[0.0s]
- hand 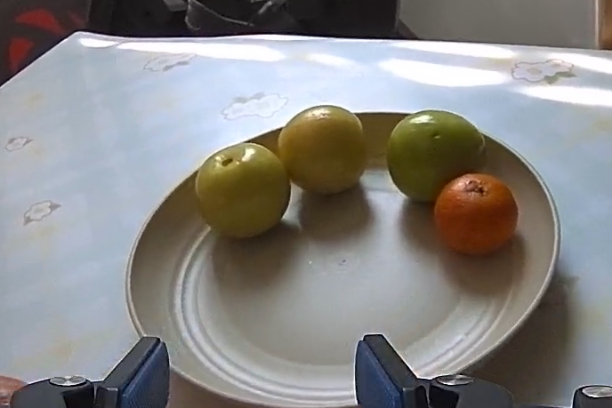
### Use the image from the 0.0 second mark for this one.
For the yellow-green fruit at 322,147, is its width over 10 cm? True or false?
false

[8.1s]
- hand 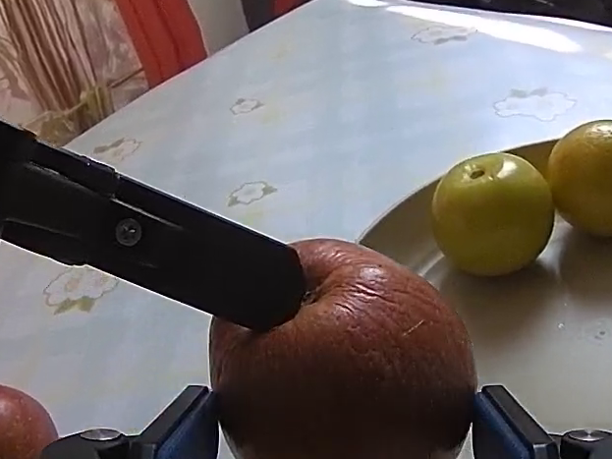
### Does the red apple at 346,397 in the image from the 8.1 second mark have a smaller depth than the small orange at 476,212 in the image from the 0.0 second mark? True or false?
true

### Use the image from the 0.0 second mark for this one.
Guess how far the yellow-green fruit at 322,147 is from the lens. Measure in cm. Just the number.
33.5

